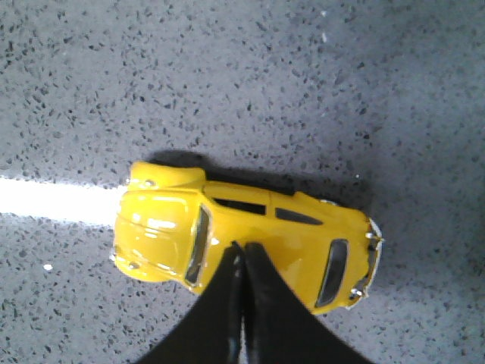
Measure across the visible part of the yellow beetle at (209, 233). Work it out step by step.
Real size ≈ 10.1 cm
Edge pixels: (118, 212), (375, 272)
Size in pixels = √((375 − 118)² + (272 − 212)²) = 264 px
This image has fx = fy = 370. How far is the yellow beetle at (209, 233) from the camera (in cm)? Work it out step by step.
Depth = focal length × real size ÷ size in pixels = 370 × 10.1 ÷ 264 = 14.2 cm
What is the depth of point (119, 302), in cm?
16.9
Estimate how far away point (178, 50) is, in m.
0.154
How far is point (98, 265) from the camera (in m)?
0.167
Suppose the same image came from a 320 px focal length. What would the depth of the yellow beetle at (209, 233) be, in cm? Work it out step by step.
Depth = focal length × real size ÷ size in pixels = 320 × 10.1 ÷ 264 = 12.2 cm
